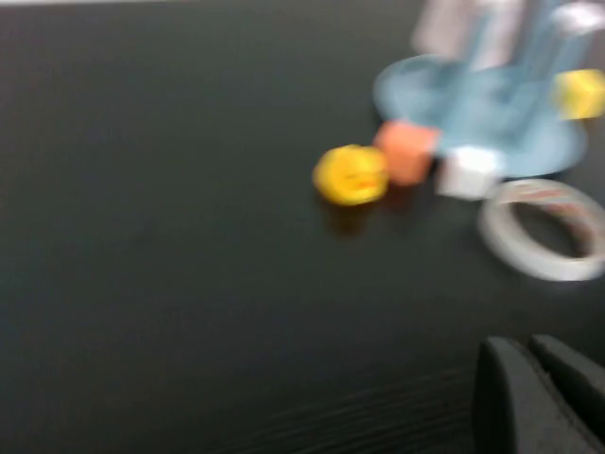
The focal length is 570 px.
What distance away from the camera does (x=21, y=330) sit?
0.327 m

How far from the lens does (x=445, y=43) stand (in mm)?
517

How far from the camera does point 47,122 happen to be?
447 mm

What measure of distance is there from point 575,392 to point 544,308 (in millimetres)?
346

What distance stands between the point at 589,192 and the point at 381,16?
319mm

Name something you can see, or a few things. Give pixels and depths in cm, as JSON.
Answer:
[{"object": "cup", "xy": [444, 28], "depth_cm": 51.4}]

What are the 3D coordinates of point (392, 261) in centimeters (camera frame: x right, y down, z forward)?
(6.4, 2.1, 41.7)

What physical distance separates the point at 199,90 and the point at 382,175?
0.179 m

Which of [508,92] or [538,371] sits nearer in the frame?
[538,371]

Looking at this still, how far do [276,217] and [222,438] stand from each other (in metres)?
0.171

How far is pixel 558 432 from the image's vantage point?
0.260 feet

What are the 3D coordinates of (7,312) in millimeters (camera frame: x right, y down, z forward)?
(-171, 46, 333)

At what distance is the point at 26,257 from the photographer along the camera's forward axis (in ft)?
1.182

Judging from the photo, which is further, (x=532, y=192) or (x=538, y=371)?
(x=532, y=192)

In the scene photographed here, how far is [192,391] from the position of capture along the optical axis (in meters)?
0.320

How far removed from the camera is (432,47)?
0.535 metres

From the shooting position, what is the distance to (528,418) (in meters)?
0.083

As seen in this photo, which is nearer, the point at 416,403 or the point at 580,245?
the point at 416,403
